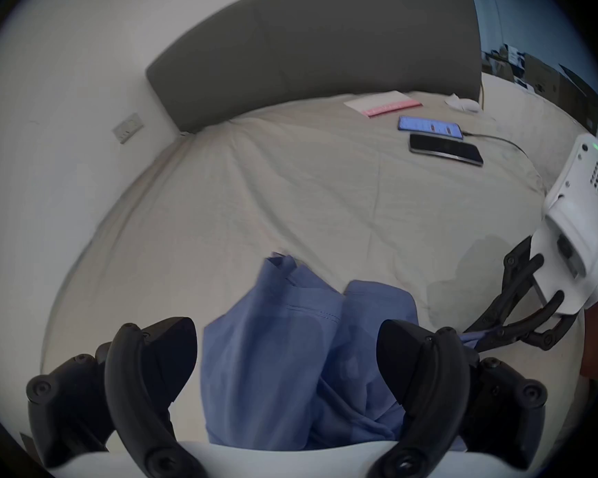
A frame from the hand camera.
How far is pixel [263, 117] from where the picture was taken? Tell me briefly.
23.9 inches, roughly.

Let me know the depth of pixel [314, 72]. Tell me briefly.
The camera is 20.1 inches from pixel [314, 72].

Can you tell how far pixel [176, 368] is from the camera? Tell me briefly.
That's 2.4 inches.

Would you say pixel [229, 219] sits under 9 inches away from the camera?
Nope.

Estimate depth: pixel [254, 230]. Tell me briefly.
11.6 inches.

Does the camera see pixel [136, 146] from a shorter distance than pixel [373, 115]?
Nope.

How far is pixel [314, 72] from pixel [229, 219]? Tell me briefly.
Around 23.5 inches.

